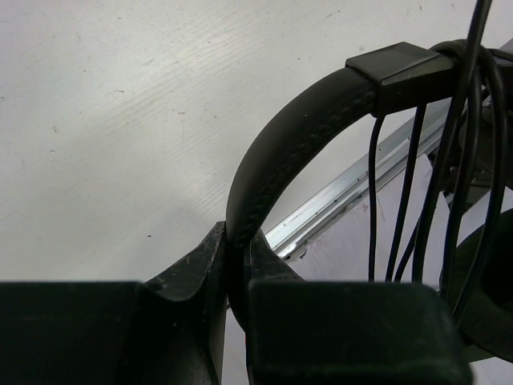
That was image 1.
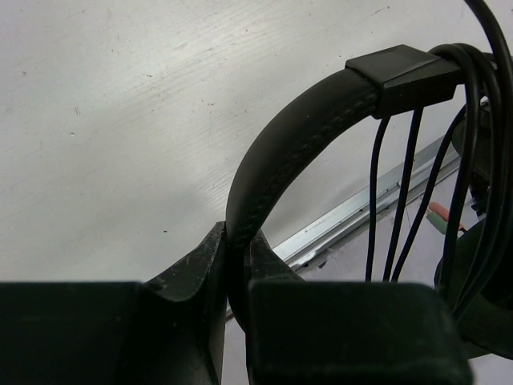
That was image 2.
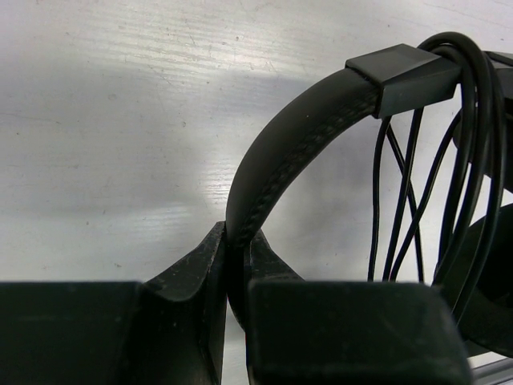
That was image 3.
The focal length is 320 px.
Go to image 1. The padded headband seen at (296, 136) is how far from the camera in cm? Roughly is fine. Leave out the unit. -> 9
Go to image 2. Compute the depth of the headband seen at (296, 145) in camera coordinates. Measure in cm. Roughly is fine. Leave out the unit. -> 9
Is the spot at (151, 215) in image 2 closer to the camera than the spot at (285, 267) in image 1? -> no
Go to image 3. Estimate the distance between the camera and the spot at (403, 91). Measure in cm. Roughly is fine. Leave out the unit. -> 9
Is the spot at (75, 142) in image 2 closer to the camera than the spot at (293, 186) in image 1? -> yes
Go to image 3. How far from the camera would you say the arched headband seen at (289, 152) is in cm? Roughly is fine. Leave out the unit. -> 9
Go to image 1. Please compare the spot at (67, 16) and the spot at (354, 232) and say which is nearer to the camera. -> spot at (67, 16)
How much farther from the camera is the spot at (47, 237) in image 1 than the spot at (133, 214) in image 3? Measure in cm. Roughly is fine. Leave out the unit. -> 9
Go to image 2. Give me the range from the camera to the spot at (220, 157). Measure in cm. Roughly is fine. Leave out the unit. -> 30
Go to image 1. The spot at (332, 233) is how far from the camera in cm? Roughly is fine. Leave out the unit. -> 37
